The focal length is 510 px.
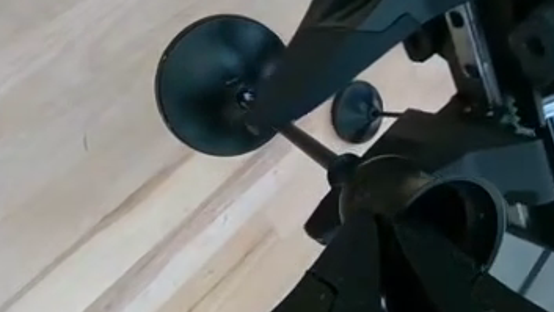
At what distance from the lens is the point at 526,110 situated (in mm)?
167

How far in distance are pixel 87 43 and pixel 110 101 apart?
46 millimetres

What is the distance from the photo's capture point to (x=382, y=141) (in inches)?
7.09

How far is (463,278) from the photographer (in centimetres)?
7.0

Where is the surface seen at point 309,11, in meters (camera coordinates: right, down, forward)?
(0.010, -0.043, 0.149)

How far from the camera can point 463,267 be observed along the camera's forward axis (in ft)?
0.241

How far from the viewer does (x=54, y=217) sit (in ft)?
1.288

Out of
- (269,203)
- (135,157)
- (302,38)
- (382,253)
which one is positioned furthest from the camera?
(269,203)

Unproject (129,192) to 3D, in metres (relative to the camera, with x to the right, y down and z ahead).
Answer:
(-0.117, 0.028, 0.420)

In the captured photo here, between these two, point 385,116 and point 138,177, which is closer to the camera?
point 138,177

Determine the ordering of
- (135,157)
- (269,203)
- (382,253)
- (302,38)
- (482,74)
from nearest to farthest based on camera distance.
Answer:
(382,253)
(302,38)
(482,74)
(135,157)
(269,203)

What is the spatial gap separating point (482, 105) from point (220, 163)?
313 millimetres

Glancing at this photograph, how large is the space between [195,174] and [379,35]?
0.334 m

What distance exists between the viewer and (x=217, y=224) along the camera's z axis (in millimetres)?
467

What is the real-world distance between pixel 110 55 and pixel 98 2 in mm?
40

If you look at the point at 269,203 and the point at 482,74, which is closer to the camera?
the point at 482,74

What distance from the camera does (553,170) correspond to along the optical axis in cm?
17.1

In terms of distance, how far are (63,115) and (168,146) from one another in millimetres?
84

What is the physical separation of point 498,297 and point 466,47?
11.9 centimetres

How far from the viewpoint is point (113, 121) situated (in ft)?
1.328

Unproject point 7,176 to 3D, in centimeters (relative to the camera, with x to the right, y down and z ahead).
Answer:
(-18.7, 1.4, 37.1)

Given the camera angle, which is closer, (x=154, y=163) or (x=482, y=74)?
(x=482, y=74)

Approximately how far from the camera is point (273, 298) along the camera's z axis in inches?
20.23
